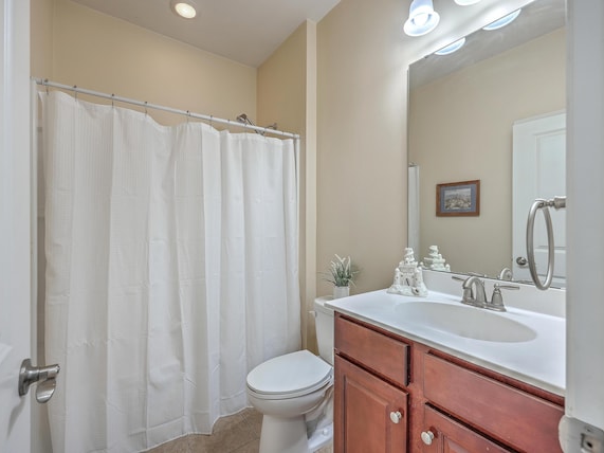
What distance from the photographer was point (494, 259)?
116 centimetres

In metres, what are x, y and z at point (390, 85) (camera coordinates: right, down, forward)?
(0.50, -0.79, 1.52)

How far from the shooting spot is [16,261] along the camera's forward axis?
1.68ft

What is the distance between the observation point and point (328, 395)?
159 cm

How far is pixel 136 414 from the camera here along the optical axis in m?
1.48

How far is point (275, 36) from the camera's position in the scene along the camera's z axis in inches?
84.7

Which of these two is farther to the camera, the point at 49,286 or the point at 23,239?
the point at 49,286

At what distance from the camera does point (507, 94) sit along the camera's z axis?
112cm

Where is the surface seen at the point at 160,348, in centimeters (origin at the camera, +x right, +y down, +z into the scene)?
(-81, 70, 154)

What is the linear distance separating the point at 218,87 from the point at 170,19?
55cm

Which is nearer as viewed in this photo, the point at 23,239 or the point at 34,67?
the point at 23,239

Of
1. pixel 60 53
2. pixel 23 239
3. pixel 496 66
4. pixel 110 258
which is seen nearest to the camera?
pixel 23 239

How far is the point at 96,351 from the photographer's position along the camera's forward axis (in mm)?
1389

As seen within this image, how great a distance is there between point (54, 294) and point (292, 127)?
1.78 meters

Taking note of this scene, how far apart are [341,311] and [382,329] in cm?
20

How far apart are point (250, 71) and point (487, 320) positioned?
8.77 feet

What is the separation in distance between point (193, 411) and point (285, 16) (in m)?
2.69

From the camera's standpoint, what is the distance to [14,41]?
0.51 metres

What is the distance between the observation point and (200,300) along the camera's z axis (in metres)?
1.65

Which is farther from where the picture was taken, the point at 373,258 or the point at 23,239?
the point at 373,258

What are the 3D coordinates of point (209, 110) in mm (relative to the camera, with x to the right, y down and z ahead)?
(-806, -1012, 2350)

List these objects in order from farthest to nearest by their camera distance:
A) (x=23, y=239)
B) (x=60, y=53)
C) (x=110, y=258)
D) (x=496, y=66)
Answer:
(x=60, y=53) > (x=110, y=258) > (x=496, y=66) > (x=23, y=239)

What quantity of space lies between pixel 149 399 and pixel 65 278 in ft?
2.62
